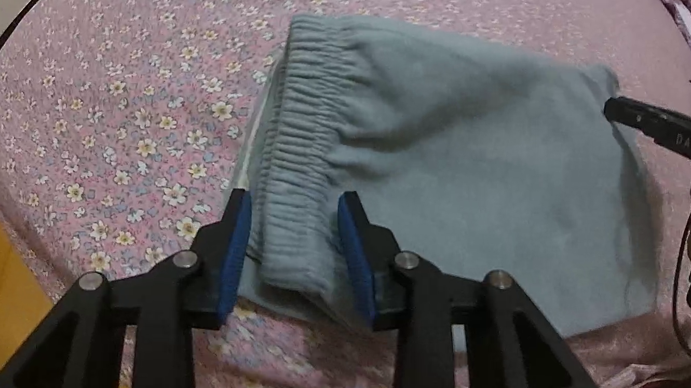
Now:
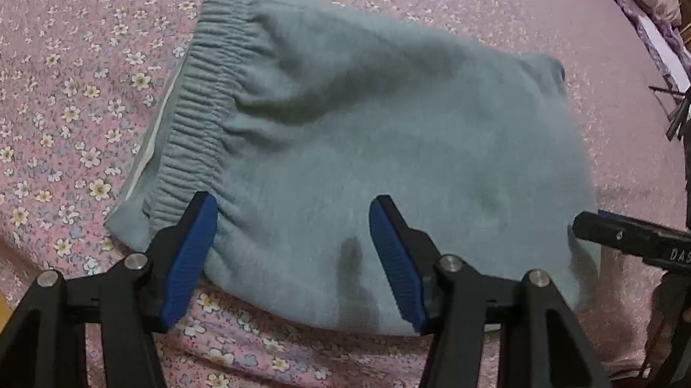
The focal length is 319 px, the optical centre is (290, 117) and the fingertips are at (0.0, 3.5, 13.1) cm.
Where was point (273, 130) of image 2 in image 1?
[373, 161]
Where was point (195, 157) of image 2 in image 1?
[302, 193]
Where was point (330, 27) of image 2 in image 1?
[426, 53]
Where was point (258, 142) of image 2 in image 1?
[360, 174]
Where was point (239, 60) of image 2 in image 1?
[339, 91]
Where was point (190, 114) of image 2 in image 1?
[293, 150]
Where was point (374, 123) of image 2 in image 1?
[464, 147]
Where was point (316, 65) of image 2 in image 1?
[415, 94]
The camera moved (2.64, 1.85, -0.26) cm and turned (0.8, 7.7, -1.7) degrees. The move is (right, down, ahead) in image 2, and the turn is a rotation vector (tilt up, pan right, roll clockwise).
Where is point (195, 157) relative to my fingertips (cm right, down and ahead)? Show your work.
In image 1: (302, 193)
Lens distortion: small
With the camera's turn undone = (302, 193) rotated by (-0.8, -7.7, 1.7) degrees = (257, 198)
Shift in x = 257 - 195 = 62 px
Pixels from centre = 257 - 290 = -33 px
Depth = (focal length · move right - pixels from centre · move ahead) / shift = (319 · 2.64 - (-33) · (-0.26)) / 62 = (842.16 - 8.58) / 62 = 833.58 / 62 = 13.4 cm
Right of the camera ≈ -4.1 cm
Down from the camera ≈ 1.8 cm
From the fingertips = (right, down, depth) - fingertips = (-4.1, 1.8, 13.4) - (0.0, 3.5, 13.1) = (-4.1, -1.7, 0.3) cm
Would the fingertips close on that exact spot? maybe
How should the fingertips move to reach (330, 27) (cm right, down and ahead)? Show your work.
In image 1: (426, 53)
Lens distortion: too large to triangulate
Depth ≈ 15.7 cm
Right of the camera ≈ 2.0 cm
Down from the camera ≈ -4.6 cm
From the fingertips = (right, down, depth) - fingertips = (2.0, -4.6, 15.7) - (0.0, 3.5, 13.1) = (2.0, -8.1, 2.6) cm
Would the fingertips close on that exact spot? no
